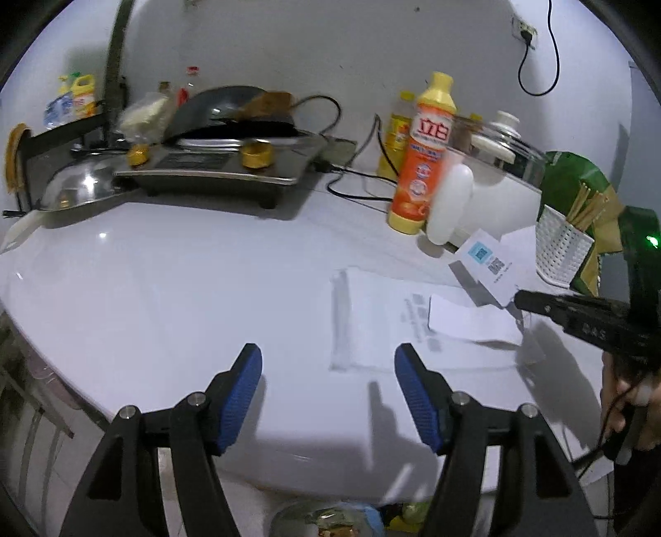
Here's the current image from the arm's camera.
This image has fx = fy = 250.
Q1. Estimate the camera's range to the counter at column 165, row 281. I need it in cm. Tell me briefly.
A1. Depth: 20.2 cm.

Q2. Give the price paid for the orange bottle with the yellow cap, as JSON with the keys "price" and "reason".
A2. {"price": null, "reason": "The photo doesn't show what was paid for the bottle."}

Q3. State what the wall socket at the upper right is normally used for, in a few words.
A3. Supplying electricity to plugged-in devices.

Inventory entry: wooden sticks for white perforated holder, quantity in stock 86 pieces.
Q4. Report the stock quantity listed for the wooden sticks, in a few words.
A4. 86 pieces

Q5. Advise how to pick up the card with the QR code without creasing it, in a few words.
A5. Grip it gently by an edge.

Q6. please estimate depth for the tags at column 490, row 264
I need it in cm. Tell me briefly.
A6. Close to 22.6 cm.

